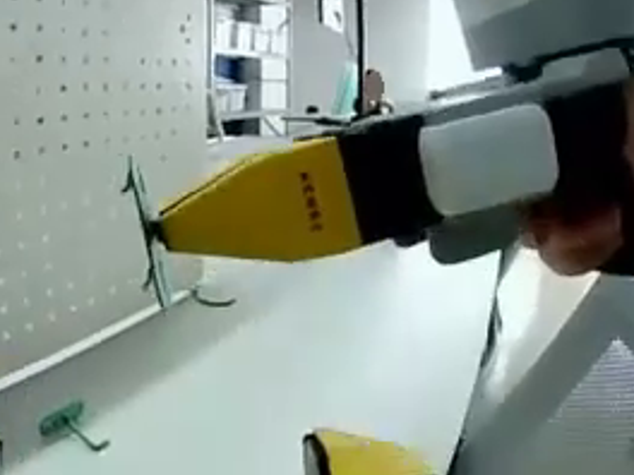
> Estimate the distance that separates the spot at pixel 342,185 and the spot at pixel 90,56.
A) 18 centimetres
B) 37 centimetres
B
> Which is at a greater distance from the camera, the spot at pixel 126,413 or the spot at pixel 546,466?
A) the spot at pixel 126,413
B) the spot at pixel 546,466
A
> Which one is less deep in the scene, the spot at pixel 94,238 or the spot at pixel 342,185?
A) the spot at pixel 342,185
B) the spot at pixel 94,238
A
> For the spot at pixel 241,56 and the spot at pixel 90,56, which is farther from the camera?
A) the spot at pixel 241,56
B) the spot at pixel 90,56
A
